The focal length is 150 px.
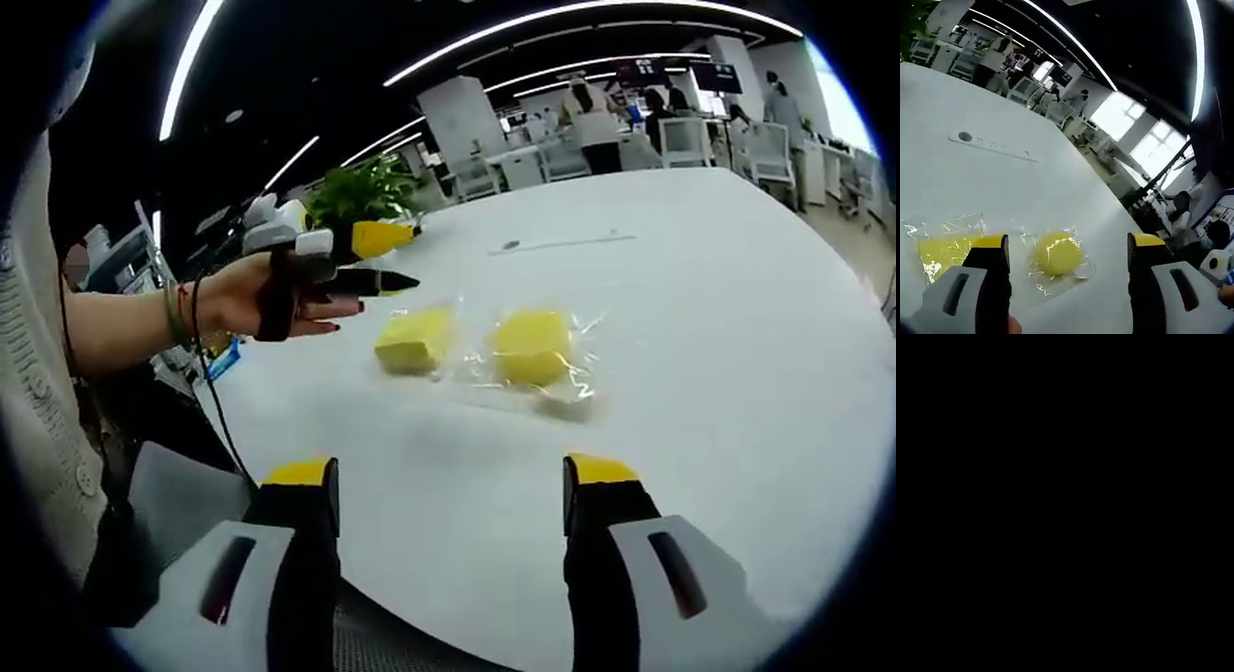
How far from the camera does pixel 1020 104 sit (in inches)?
96.64

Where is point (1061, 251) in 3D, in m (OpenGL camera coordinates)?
(-0.009, -0.139, -0.214)

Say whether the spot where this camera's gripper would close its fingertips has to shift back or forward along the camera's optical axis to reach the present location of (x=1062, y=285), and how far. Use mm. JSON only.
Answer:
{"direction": "forward", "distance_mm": 70}

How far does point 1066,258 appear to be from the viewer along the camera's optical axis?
209 millimetres

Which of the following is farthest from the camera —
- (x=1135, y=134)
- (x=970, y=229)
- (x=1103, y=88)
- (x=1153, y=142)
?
(x=1103, y=88)

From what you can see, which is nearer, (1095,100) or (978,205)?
(978,205)

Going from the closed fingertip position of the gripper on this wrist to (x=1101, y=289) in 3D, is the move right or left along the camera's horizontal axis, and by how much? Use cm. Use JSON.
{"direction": "right", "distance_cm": 7.3}

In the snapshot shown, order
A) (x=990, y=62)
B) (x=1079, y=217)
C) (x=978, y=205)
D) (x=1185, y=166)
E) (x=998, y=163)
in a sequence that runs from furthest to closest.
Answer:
(x=1185, y=166) → (x=990, y=62) → (x=1079, y=217) → (x=998, y=163) → (x=978, y=205)

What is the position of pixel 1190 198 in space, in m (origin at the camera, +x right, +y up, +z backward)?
(1.531, -0.392, -1.321)

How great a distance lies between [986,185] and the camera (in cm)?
26.5

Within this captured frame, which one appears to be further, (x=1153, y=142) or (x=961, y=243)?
(x=1153, y=142)

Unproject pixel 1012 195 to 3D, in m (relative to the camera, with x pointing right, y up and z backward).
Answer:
(-0.117, -0.060, -0.298)

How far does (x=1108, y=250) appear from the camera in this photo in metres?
0.352

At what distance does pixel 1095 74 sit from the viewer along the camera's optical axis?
17.980ft

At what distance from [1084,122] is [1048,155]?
4107mm

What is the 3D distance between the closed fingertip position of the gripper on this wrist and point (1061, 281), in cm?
16.7

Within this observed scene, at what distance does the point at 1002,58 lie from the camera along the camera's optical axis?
179.5 cm

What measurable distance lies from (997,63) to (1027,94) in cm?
83.6

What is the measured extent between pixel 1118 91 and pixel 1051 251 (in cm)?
633.6

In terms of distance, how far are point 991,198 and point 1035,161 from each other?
24.4cm

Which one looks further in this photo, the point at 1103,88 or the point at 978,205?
the point at 1103,88

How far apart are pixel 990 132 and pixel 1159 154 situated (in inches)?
193.80

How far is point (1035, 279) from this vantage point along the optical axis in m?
0.178

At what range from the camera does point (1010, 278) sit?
15.5cm

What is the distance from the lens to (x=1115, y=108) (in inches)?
204.98

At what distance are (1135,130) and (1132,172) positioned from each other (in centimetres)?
285.4

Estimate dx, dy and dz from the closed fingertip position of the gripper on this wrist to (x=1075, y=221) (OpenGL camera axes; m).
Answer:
(0.022, -0.091, -0.246)
